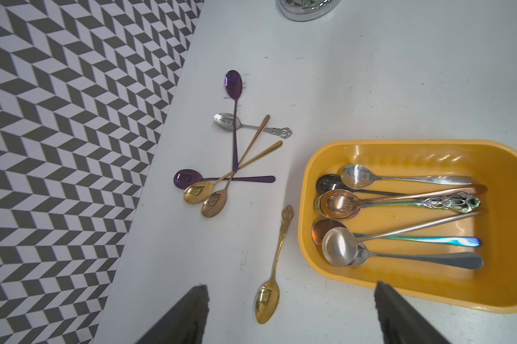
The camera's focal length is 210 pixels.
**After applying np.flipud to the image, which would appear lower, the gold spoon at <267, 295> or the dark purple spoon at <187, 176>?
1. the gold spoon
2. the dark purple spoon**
2

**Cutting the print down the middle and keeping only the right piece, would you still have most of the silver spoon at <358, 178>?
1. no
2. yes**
2

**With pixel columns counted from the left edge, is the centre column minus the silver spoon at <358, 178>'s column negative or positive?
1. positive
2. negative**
2

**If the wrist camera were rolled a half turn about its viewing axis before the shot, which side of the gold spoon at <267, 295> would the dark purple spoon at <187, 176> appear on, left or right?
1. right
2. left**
1

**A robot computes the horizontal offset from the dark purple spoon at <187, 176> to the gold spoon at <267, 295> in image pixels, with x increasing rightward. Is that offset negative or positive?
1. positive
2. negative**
1

